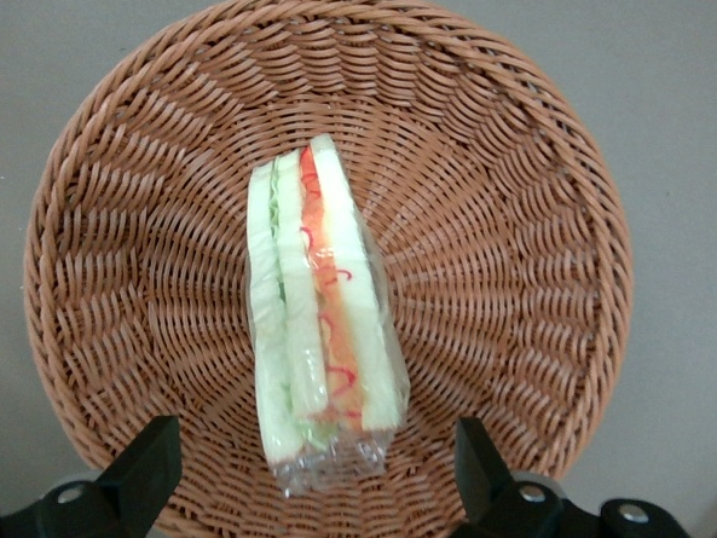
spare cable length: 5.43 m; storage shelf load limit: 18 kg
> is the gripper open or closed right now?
the gripper is open.
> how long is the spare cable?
the spare cable is 5.43 m long.
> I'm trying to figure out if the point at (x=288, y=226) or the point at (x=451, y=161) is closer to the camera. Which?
point at (x=288, y=226)
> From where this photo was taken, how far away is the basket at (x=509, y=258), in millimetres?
262
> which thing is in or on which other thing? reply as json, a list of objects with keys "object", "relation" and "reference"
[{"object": "sandwich", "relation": "in", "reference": "woven basket"}, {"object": "woven basket", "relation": "on", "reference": "grey surface"}]
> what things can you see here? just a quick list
wrapped sandwich, round woven basket, black gripper fingers, grey surface
